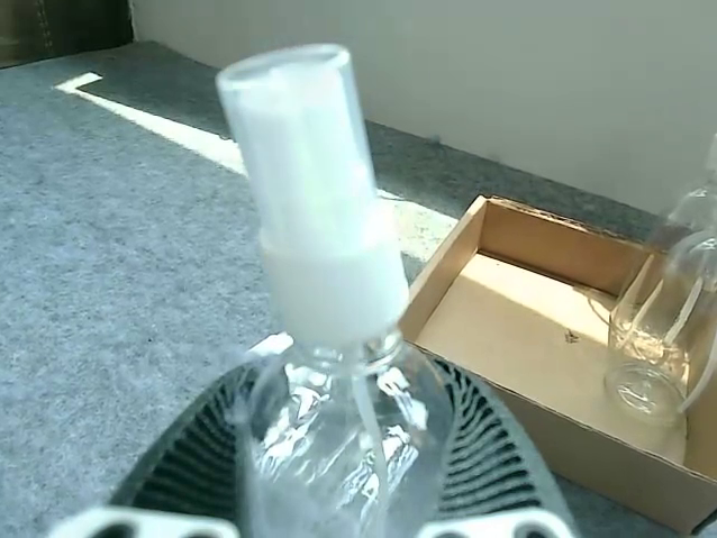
- the surface at (x=584, y=235) compared to the surface at (x=539, y=484), nearer: the surface at (x=539, y=484)
- the surface at (x=684, y=89) vs the surface at (x=143, y=410) nearer camera: the surface at (x=143, y=410)
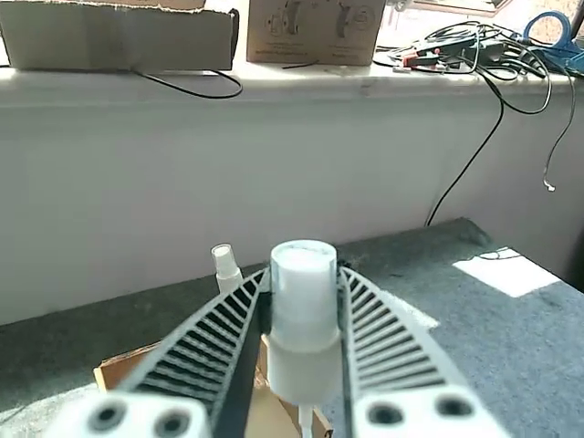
- the surface at (x=157, y=274) compared to the surface at (x=307, y=317), nearer: the surface at (x=307, y=317)
